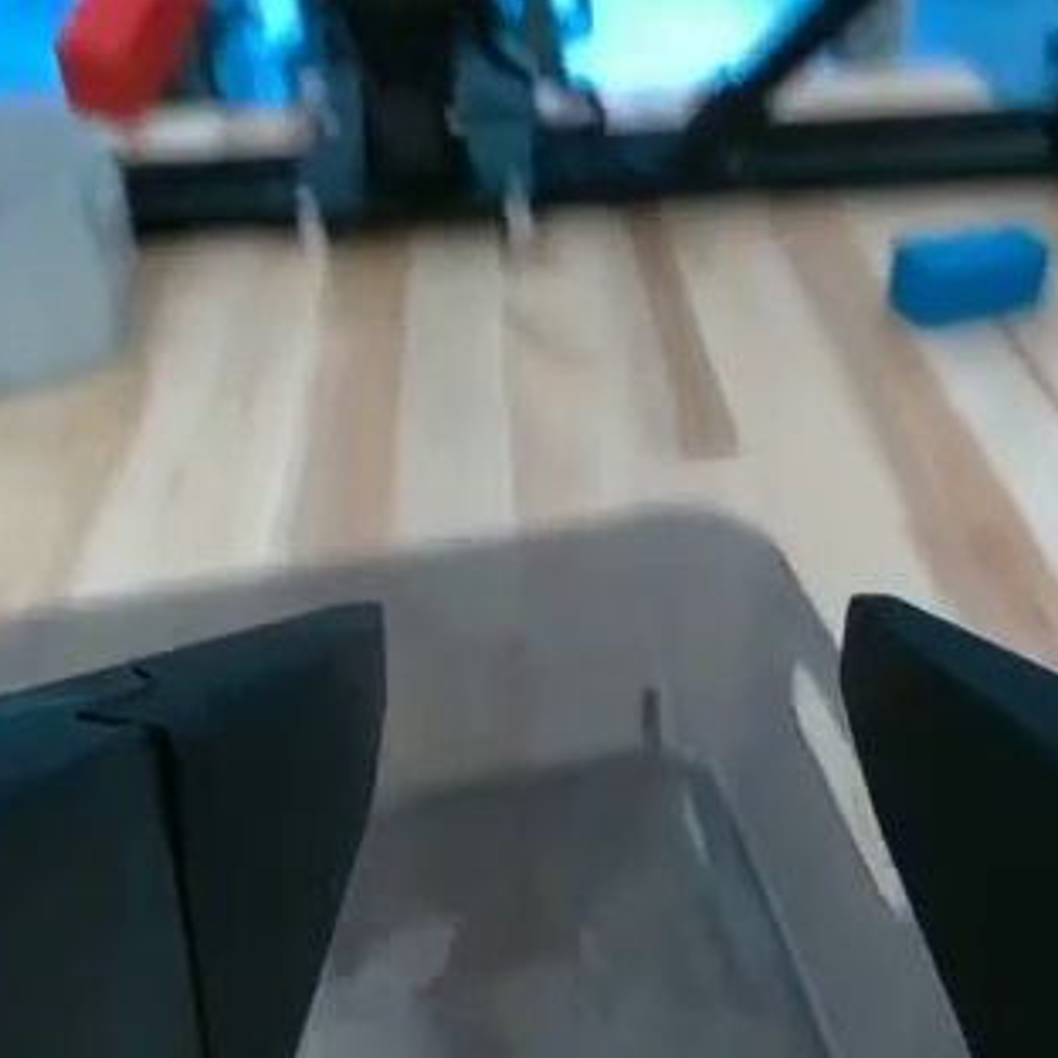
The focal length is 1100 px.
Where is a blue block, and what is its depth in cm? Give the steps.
Position in the image: (968, 276)
Endpoints: (888, 286), (1046, 267)
Size in the image = sqrt((1046 - 888)**2 + (286 - 267)**2) = 159 px
Physical size ~ 6.7 cm
Distance from the camera = focal length * physical size / size in the image = 1100 * 6.7 / 159 = 46.4 cm
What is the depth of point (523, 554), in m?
0.265
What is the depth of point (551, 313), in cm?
50.5
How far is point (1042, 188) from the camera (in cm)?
58.3
